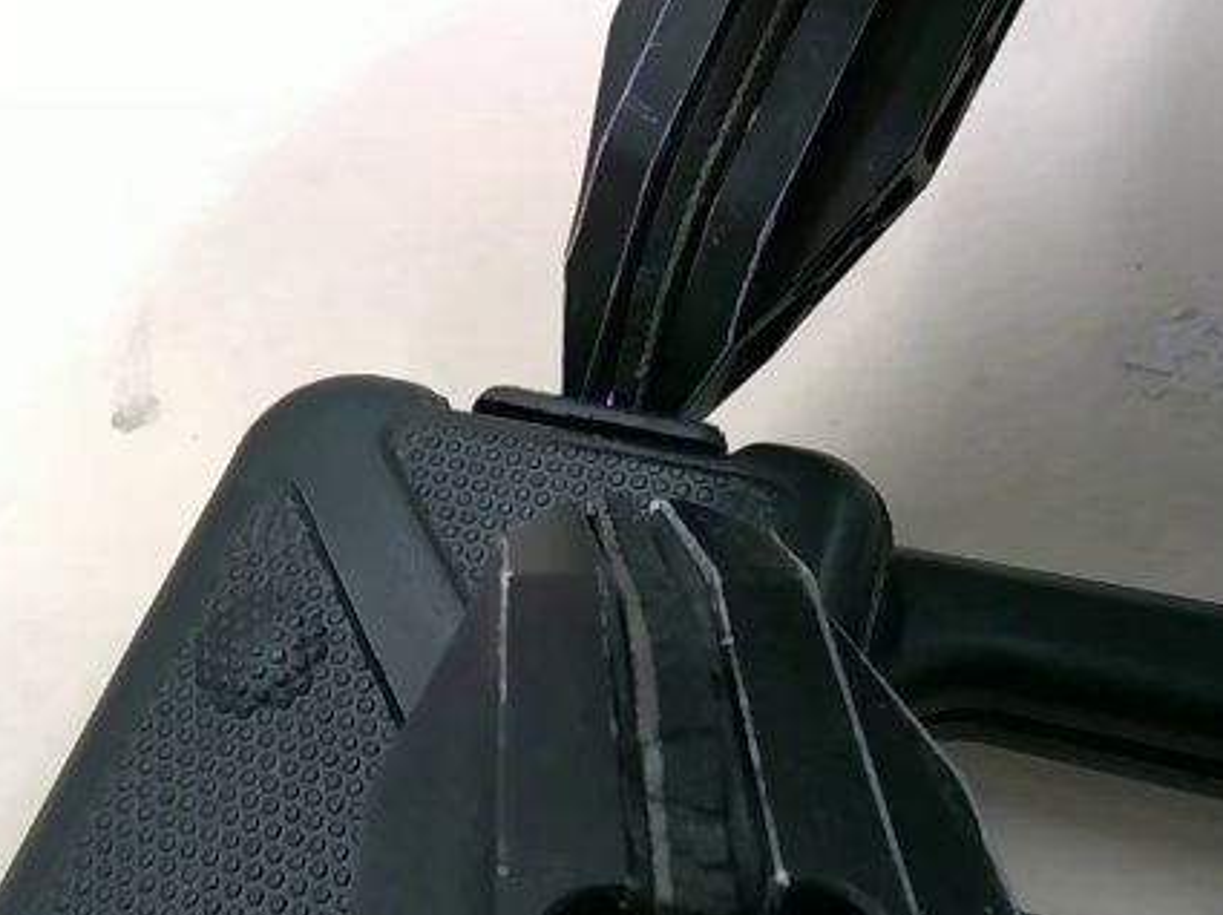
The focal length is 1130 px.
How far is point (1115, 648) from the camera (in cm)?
10.7
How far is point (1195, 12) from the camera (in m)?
0.189
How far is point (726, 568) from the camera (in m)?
0.076
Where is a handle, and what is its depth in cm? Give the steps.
Position in the image: (1172, 697)
Edge pixels: (1174, 784), (1210, 604)
Size in pixels = sqrt((1210 - 1174)**2 + (784 - 604)**2) = 184 px
Real size ~ 1.8 cm
Depth = focal length * real size / size in pixels = 1130 * 1.8 / 184 = 11.1 cm
